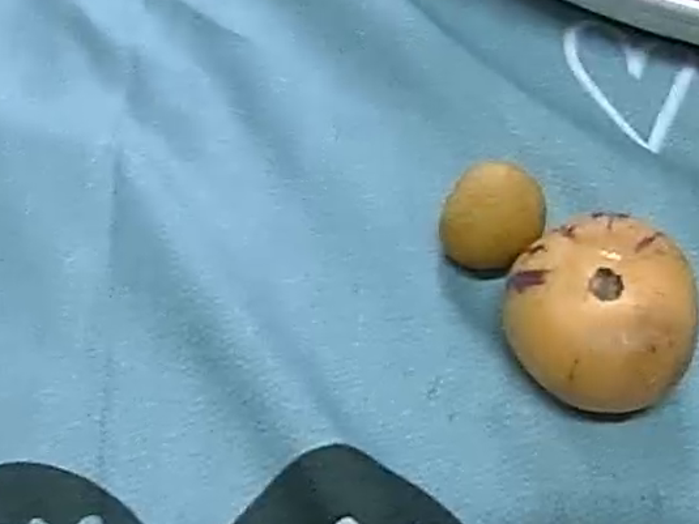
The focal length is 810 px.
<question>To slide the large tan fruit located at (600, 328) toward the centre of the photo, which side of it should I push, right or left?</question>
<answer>Right</answer>
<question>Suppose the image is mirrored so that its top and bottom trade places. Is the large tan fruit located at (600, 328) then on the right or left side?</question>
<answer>Right</answer>
